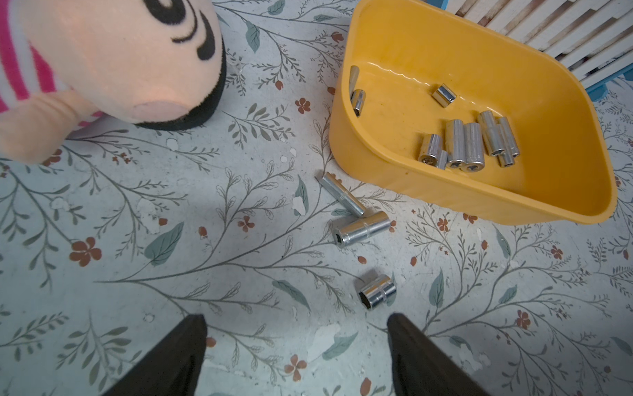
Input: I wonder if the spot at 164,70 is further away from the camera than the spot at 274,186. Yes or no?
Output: no
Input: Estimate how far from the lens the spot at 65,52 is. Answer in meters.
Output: 0.11 meters
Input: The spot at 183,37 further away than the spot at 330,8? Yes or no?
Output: no
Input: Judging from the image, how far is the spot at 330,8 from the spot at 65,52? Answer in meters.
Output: 0.26 meters
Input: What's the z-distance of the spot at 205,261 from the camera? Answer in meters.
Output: 0.16 meters
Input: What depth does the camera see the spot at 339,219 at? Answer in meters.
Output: 0.20 meters
